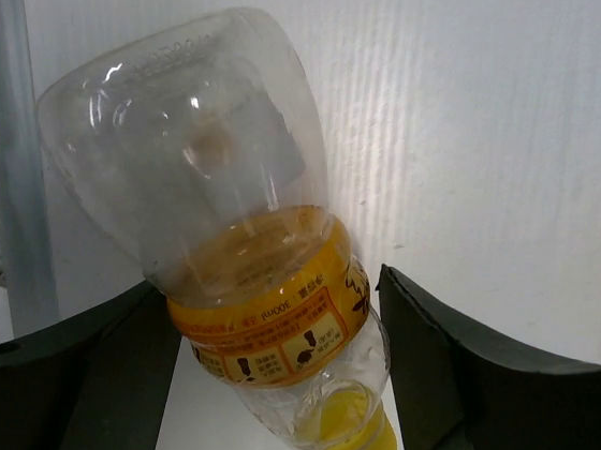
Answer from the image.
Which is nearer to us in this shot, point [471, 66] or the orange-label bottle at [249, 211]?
The orange-label bottle at [249, 211]
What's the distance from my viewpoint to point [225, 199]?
122 millimeters
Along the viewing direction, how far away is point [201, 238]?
117 millimeters
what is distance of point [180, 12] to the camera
142 millimeters
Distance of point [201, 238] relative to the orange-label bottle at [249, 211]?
15 millimeters
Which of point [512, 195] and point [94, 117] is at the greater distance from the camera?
Point [512, 195]
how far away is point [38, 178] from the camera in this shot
149 millimeters
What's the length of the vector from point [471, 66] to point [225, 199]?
105 millimeters
